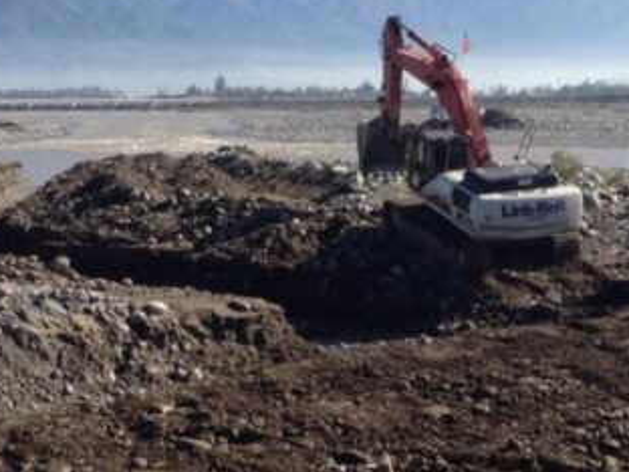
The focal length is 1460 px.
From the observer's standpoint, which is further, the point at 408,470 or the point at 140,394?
the point at 140,394

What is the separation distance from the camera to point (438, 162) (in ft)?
70.3

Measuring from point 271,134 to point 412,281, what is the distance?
50863mm

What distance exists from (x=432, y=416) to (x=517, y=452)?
1.20m

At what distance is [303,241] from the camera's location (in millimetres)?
21489

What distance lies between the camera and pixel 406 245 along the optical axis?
20.8 m

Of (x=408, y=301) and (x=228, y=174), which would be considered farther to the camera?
(x=228, y=174)

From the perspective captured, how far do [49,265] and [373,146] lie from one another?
5599mm

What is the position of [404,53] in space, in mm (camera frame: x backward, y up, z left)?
(-22922, 2869, -1412)

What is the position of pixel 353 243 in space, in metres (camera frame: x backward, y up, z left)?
(-21.00, -0.10, -0.57)

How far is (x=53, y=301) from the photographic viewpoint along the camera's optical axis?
49.1ft

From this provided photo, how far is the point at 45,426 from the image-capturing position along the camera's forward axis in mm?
12466

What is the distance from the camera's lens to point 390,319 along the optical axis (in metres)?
19.4

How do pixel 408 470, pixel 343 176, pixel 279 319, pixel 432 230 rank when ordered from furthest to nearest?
pixel 343 176, pixel 432 230, pixel 279 319, pixel 408 470

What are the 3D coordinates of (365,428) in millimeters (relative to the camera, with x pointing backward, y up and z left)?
(-12441, -1650, -441)

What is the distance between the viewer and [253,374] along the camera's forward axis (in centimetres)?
1493

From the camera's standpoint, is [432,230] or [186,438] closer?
[186,438]

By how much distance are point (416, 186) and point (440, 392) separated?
847cm

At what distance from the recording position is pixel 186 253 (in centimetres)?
2190

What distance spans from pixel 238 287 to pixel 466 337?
520 centimetres

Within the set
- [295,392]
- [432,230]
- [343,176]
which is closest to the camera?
[295,392]

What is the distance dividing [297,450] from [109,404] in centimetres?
248

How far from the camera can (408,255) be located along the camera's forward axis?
20453 millimetres
